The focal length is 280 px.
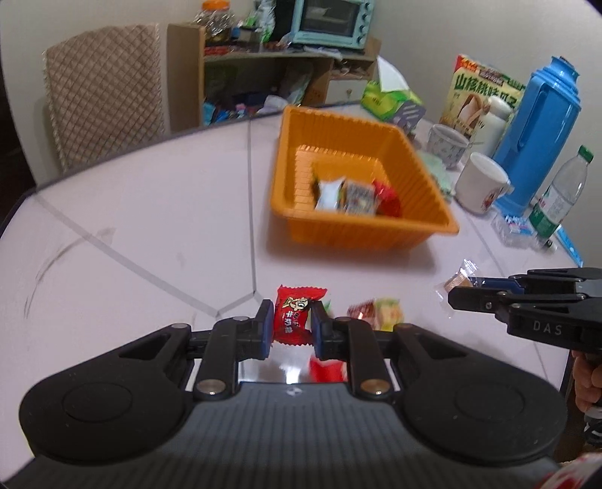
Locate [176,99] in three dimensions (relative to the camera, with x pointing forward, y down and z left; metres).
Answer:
(1.007, -0.584, 0.495)

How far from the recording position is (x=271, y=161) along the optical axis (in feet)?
1.43

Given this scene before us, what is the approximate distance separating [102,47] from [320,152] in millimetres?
839

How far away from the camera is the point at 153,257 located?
0.28m

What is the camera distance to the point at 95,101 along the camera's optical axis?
699mm

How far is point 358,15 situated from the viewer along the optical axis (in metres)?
0.98

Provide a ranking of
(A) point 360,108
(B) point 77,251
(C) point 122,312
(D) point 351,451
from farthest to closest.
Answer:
1. (A) point 360,108
2. (B) point 77,251
3. (C) point 122,312
4. (D) point 351,451

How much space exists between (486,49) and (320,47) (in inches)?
28.15

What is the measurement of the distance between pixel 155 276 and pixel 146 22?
44.67 inches

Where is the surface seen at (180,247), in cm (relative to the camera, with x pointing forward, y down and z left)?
(29.7, 1.1, 12.7)

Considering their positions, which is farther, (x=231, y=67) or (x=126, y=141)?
(x=231, y=67)

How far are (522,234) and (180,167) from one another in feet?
1.92

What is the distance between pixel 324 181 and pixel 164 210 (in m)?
0.23

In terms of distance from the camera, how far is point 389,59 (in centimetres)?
110.2

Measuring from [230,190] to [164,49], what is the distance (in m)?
1.03

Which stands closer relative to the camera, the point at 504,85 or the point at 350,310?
the point at 350,310

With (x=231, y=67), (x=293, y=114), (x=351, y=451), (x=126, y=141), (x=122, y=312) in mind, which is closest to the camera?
(x=351, y=451)

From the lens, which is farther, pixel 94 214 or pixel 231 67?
pixel 231 67

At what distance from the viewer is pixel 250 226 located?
1.096ft

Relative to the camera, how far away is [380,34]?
41.68 inches

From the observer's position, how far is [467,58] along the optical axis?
18.10 inches

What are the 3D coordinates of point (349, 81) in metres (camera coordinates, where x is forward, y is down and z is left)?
(1.173, -0.747, -0.265)

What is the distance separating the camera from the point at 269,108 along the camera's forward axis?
1121 mm
